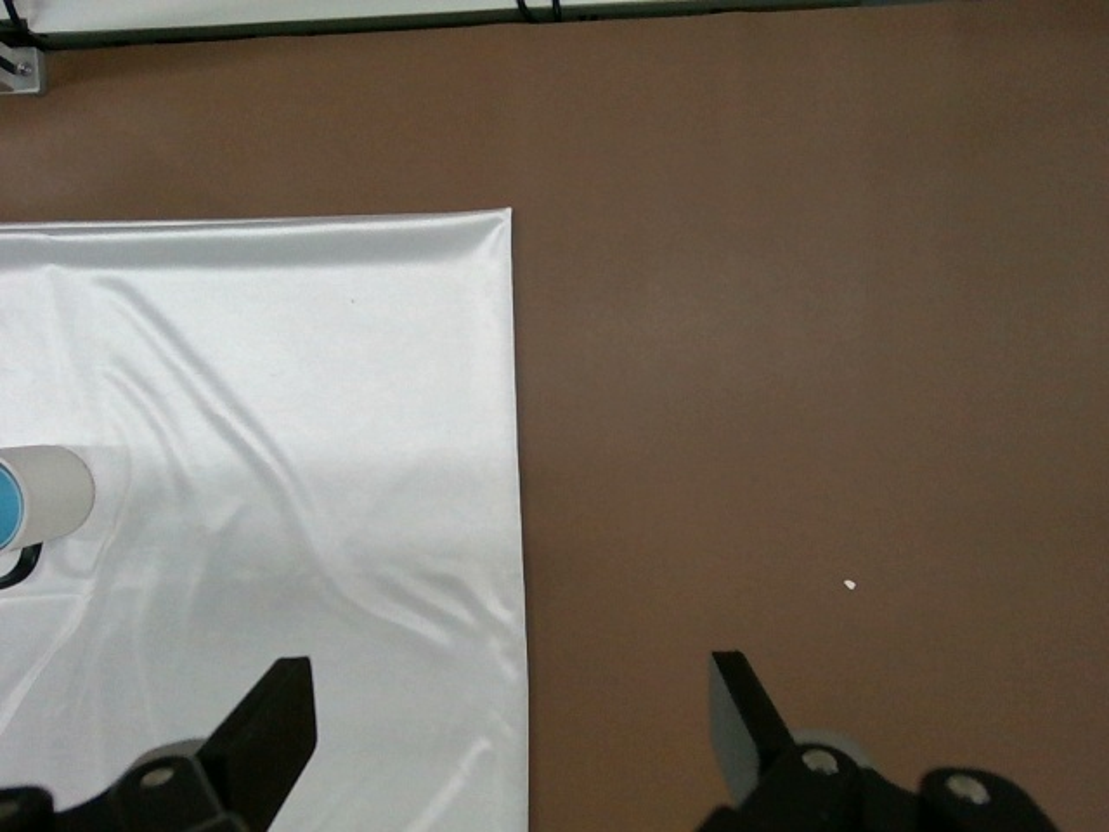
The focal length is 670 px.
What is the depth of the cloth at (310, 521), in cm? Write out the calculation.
True size ≈ 40.4 cm
Endpoints: (89, 521), (518, 521)
Size in the image = 518 - 89 = 429 px
Distance from the camera = focal length * true size / size in the image = 670 * 40.4 / 429 = 63.1 cm
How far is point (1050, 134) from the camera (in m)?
0.591
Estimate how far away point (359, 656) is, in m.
0.623
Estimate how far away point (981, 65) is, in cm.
59.0
